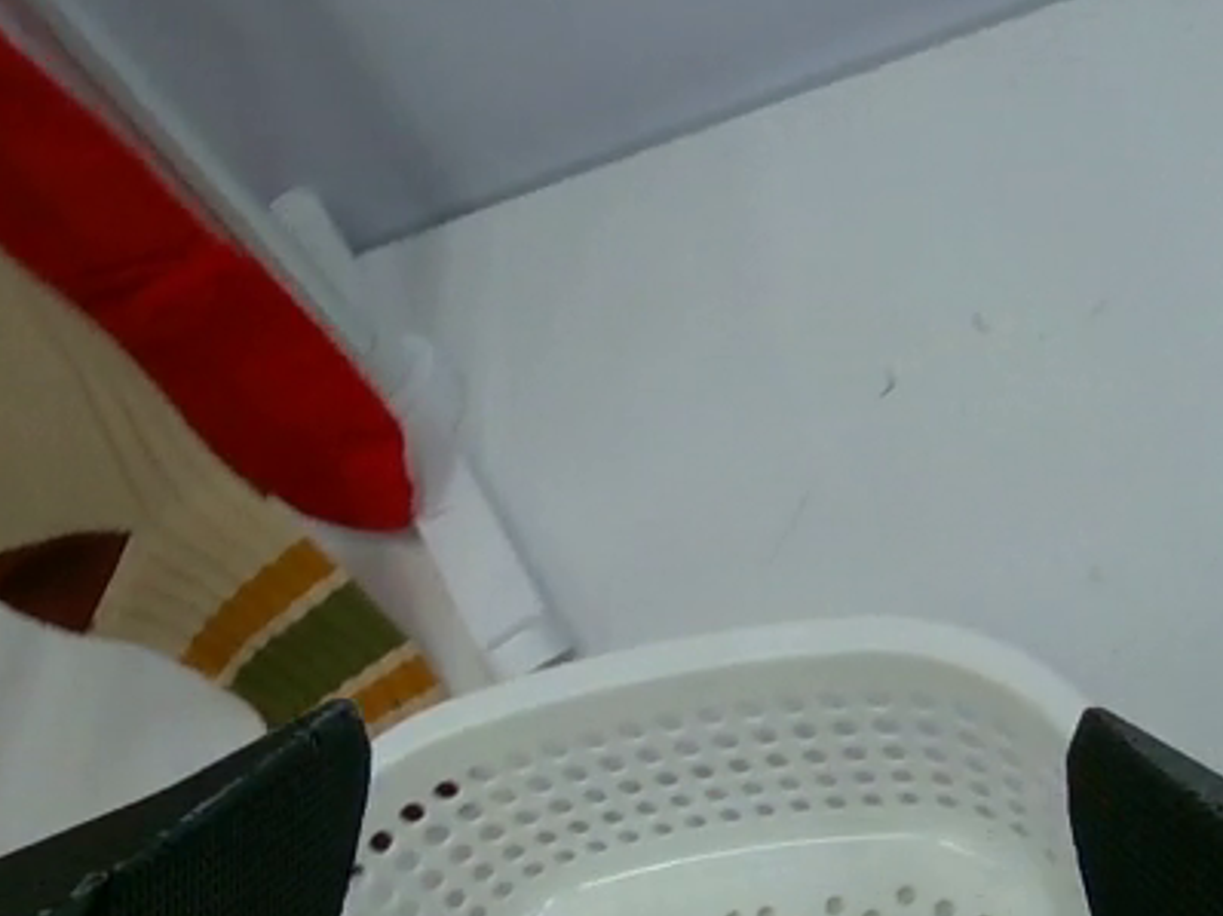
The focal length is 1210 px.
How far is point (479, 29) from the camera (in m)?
0.572
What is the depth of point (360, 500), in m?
0.471
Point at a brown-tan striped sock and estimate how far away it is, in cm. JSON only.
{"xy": [114, 525], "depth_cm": 39.1}
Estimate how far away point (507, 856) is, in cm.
36.4
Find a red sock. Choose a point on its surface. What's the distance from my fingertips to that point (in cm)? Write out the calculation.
Where the fingertips would meet: at (714, 744), depth: about 14.9 cm
Red sock: at (62, 194), depth: about 35.6 cm
Forward = object depth - fingertip depth = 35.6 - 14.9 = 20.7 cm
Right of the fingertips: about -19.9 cm
Down from the fingertips: about -13.9 cm
Straight-line distance = sqrt(forward^2 + right^2 + down^2) = sqrt(20.7^2 + (-19.9)^2 + (-13.9)^2) = 31.9 cm
